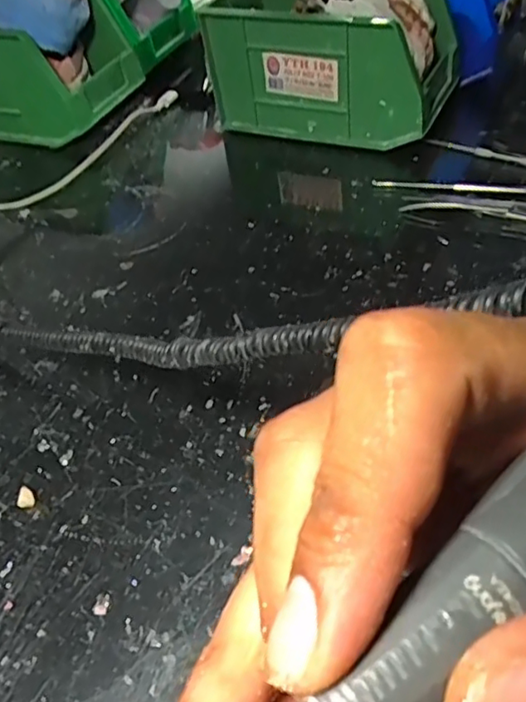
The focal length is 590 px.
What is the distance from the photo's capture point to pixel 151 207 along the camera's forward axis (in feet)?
1.383

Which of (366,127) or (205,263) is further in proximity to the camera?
(366,127)

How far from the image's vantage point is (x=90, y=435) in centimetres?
29.0

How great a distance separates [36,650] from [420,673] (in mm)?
193

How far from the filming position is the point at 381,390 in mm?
83

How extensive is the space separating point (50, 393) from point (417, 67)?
0.313m

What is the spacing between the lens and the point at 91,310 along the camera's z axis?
355 millimetres

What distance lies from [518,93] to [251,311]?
0.306 meters

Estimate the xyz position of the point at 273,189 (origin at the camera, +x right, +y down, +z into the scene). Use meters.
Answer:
(0.009, -0.134, 0.501)

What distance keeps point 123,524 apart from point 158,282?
0.162m

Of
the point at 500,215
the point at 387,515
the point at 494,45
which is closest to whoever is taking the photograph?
the point at 387,515

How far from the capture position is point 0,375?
327 mm

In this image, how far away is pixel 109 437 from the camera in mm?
289

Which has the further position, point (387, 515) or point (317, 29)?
point (317, 29)

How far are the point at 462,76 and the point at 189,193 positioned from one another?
238mm

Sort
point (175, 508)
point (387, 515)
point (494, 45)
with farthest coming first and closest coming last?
point (494, 45) → point (175, 508) → point (387, 515)

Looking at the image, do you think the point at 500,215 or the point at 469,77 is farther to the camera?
the point at 469,77

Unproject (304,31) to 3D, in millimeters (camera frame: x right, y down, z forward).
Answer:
(28, -212, 404)

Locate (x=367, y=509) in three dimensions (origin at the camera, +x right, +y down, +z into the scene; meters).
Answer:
(0.014, 0.022, 0.078)

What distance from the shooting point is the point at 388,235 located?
0.369m

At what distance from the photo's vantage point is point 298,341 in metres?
0.188

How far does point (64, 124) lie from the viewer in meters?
0.475

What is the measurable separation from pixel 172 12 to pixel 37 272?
0.322m
